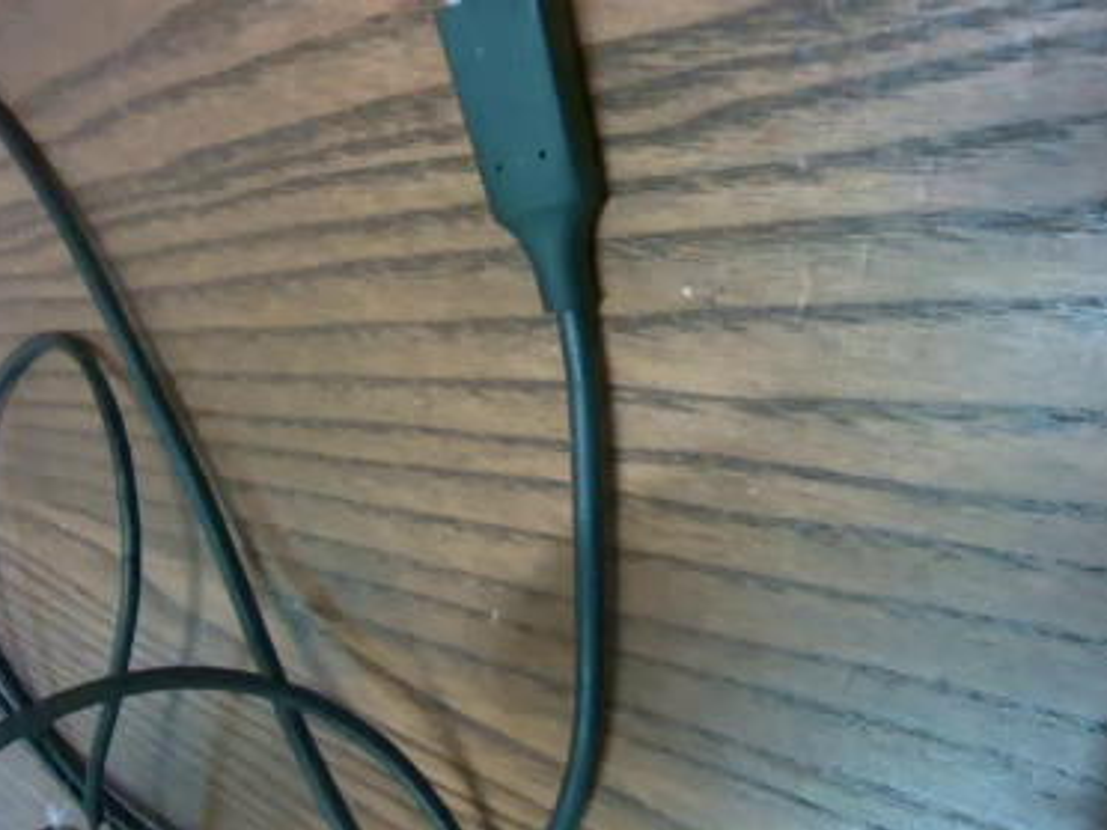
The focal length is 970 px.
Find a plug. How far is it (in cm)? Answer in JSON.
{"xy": [540, 135], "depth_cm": 11.1}
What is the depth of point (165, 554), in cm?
20.2
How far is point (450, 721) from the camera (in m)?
0.161
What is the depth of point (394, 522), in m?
0.156
